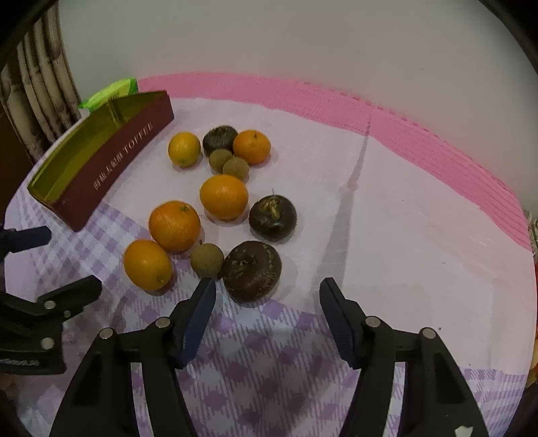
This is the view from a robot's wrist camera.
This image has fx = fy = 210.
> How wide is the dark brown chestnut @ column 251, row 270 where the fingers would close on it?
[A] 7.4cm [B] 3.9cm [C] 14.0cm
B
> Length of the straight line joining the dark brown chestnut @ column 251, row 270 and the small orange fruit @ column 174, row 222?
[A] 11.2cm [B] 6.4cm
B
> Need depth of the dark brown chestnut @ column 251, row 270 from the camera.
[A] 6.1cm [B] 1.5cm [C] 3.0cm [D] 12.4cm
D
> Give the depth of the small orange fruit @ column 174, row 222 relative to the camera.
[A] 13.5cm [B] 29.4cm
A
